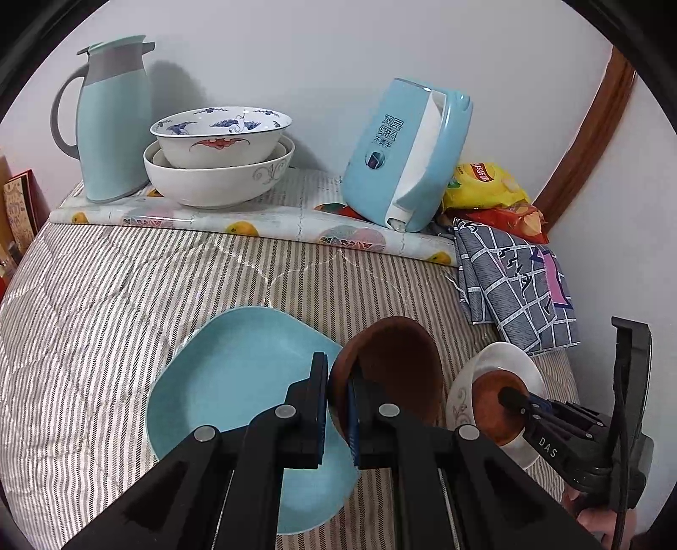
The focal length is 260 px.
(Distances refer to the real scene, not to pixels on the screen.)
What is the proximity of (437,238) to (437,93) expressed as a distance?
0.191 meters

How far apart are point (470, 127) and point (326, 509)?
55.7cm

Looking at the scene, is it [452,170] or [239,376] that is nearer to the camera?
[239,376]

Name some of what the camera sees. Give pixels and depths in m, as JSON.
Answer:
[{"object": "blue plate", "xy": [237, 381], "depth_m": 0.173}]

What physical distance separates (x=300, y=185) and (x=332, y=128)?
0.381 ft

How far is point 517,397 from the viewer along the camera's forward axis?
0.578ft

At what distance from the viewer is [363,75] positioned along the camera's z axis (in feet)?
0.953

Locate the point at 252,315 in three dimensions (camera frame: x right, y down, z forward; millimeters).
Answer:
(-61, 16, 186)

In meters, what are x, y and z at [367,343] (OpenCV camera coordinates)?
(0.015, 0.023, 0.118)

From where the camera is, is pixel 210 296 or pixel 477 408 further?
pixel 210 296

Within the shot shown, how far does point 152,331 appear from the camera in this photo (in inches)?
7.44

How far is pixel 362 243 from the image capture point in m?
0.295

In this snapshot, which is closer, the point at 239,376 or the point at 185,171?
the point at 239,376

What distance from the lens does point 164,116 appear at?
0.286m

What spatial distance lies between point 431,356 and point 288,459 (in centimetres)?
9.1

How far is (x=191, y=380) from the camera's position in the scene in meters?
0.157

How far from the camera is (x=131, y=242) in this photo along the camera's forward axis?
0.761ft

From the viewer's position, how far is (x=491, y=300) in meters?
0.267
